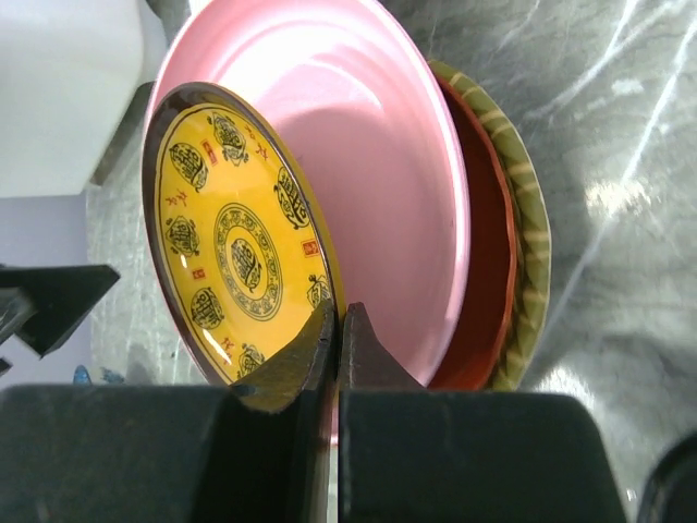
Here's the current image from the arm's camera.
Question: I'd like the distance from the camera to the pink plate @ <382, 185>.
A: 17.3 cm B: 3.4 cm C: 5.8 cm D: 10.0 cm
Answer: A: 17.3 cm

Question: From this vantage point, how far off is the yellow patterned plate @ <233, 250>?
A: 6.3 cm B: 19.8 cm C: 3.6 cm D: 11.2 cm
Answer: B: 19.8 cm

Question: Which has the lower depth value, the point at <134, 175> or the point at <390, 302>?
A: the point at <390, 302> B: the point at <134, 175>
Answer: A: the point at <390, 302>

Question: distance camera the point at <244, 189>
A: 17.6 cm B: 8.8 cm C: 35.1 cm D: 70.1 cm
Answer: A: 17.6 cm

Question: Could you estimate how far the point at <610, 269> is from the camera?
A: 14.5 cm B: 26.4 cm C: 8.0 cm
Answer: A: 14.5 cm

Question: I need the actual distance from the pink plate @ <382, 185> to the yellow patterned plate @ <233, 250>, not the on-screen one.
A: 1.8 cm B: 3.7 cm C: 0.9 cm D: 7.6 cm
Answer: D: 7.6 cm

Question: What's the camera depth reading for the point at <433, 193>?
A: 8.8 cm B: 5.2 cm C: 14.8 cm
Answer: C: 14.8 cm

